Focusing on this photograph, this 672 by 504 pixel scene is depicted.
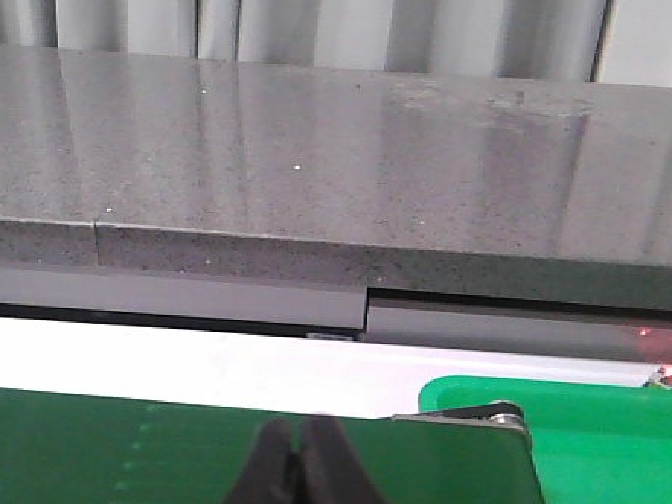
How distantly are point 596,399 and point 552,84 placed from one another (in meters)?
0.69

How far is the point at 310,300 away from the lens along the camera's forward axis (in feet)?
2.06

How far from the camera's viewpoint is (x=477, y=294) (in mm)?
609

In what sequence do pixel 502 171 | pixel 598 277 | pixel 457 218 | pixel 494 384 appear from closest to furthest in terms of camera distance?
pixel 494 384 < pixel 598 277 < pixel 457 218 < pixel 502 171

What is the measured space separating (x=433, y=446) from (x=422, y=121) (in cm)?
56.3

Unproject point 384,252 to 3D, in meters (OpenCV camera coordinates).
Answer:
(0.038, 0.000, 0.594)

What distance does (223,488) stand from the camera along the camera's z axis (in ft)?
1.24

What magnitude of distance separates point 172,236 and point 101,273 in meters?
0.08

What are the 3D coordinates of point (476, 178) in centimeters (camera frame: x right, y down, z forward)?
(13.6, -7.1, 74.3)

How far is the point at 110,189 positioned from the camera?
656 millimetres

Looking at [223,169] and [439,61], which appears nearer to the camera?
[223,169]

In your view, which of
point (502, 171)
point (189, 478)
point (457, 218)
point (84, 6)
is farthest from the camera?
point (84, 6)

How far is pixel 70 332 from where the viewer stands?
0.61 meters

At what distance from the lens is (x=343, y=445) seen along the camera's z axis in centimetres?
9.8

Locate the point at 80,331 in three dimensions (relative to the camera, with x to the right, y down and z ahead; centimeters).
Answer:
(-21.3, 6.6, 61.5)

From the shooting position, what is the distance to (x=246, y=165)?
0.73 meters

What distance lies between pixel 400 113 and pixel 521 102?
187 millimetres

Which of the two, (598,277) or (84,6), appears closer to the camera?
(598,277)

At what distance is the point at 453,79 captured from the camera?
110.4 cm

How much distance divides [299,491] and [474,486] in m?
0.33

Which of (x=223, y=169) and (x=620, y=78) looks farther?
(x=620, y=78)

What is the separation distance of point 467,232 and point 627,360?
0.561ft

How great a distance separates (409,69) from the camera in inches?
45.18
